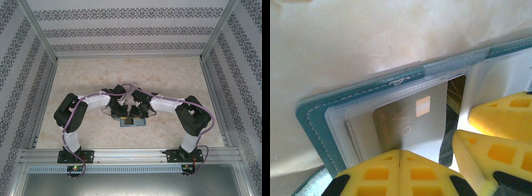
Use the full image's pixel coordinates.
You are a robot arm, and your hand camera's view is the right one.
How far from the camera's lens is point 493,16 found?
0.273 feet

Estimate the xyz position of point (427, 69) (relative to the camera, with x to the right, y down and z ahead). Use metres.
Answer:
(0.014, -0.015, 0.080)

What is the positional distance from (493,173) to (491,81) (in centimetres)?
6.6

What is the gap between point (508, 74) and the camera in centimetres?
11.3

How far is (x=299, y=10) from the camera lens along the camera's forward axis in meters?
0.05

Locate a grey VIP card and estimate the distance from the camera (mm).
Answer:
(409,118), 88 mm

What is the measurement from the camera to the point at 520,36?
4.01 inches

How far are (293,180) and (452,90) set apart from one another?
97mm

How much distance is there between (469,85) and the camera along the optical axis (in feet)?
0.32

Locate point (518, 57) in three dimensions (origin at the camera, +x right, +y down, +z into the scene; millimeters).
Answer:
(82, -29, 108)

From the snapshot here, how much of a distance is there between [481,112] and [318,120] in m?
0.10

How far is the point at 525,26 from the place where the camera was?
0.10 meters

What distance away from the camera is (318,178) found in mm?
84

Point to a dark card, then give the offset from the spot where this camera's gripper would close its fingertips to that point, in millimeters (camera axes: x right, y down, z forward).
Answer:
(453,102), offset (33, -32, 5)

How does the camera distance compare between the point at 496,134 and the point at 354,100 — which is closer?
the point at 354,100

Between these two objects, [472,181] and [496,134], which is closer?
[472,181]

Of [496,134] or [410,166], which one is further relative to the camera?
[496,134]

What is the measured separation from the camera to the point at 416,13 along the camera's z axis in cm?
6.4

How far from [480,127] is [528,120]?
0.094 feet
